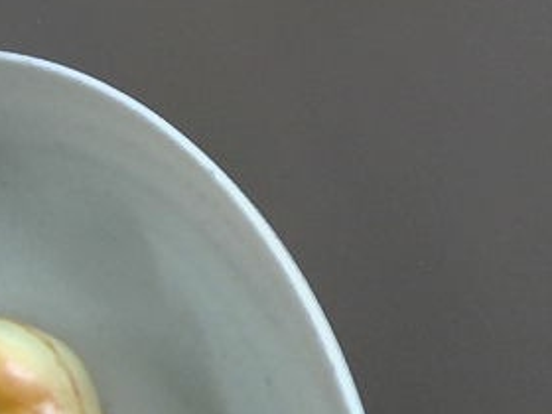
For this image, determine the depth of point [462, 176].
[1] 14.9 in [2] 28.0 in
1
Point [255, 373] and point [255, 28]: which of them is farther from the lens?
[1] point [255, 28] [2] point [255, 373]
1
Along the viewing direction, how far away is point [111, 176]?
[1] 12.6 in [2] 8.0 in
2
